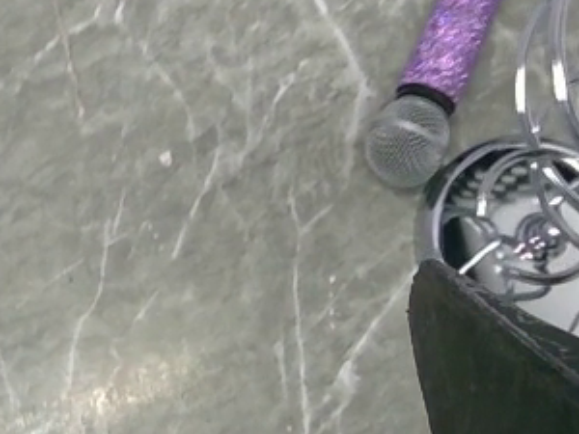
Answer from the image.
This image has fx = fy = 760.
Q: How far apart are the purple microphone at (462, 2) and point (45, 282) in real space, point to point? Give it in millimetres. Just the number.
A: 331
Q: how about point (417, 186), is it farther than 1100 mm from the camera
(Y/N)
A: N.
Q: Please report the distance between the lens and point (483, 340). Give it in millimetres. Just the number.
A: 110
